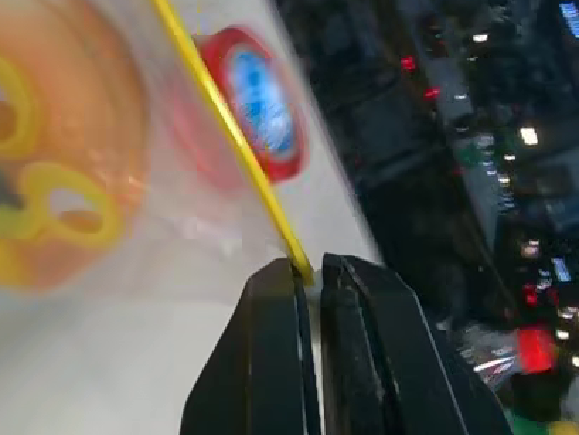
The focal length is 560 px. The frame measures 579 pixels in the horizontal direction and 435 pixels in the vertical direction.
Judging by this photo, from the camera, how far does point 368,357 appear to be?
0.070 meters

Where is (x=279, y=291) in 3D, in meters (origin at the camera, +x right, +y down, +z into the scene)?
(-0.001, 0.011, 0.081)

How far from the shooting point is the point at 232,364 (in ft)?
0.222

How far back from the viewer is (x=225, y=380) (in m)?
0.066

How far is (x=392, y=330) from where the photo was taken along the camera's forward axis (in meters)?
0.071

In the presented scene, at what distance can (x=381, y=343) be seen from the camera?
0.069 meters

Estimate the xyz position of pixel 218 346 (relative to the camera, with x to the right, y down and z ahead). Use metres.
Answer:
(-0.009, 0.017, 0.072)

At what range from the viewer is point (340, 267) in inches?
3.63

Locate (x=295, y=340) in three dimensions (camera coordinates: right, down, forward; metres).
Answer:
(0.001, 0.016, 0.070)

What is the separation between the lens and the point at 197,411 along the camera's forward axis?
0.210 feet

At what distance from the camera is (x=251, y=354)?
0.223 ft

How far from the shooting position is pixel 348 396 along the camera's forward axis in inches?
2.55
